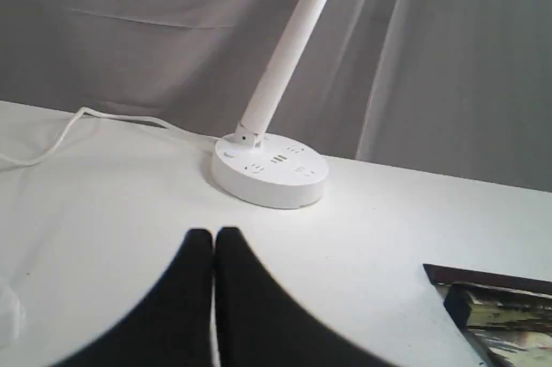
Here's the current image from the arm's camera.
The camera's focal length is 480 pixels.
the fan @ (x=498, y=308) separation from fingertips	0.409 m
